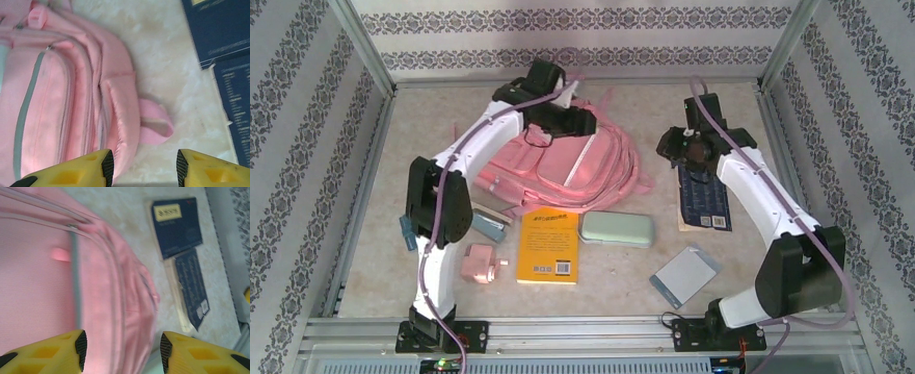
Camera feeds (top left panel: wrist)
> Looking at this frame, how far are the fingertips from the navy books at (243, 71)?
172 millimeters
